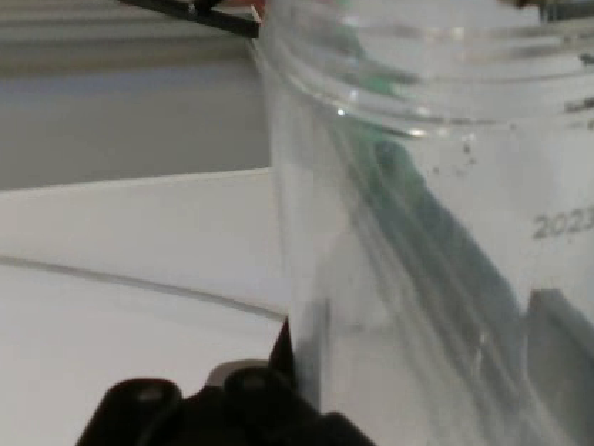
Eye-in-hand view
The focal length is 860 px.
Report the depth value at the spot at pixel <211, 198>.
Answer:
approx. 36.2 in
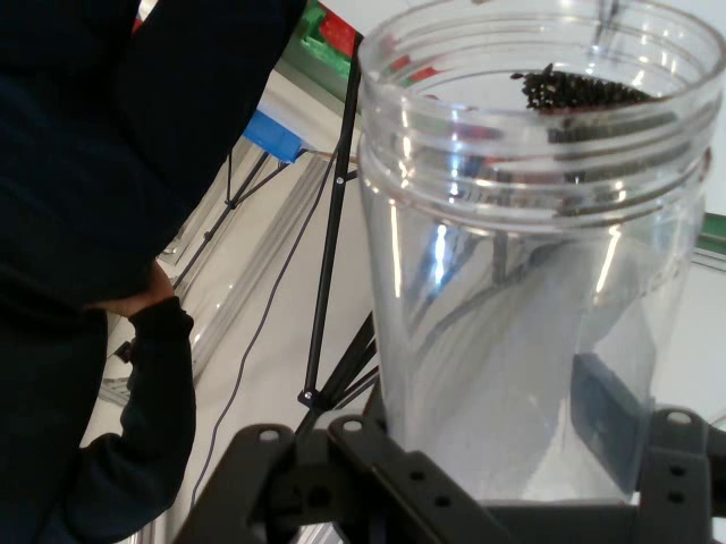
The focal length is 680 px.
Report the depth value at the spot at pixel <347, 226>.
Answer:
approx. 81.9 in
